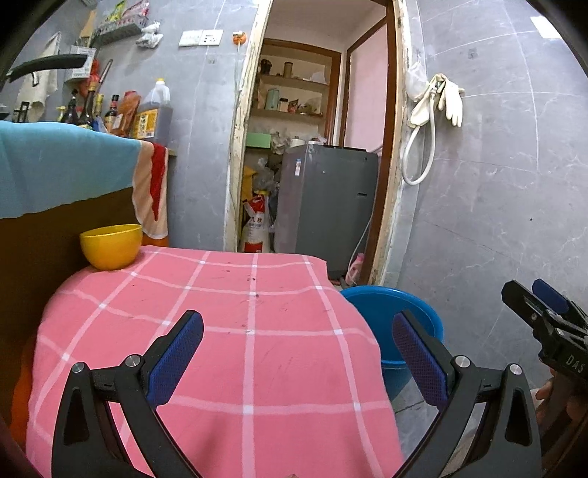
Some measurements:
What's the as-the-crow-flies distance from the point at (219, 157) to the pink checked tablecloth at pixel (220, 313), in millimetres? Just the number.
641
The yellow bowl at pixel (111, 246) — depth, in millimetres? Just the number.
280
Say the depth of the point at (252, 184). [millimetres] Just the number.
1777
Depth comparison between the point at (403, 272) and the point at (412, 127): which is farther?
point at (403, 272)
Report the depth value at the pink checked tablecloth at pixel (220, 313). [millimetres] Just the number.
270
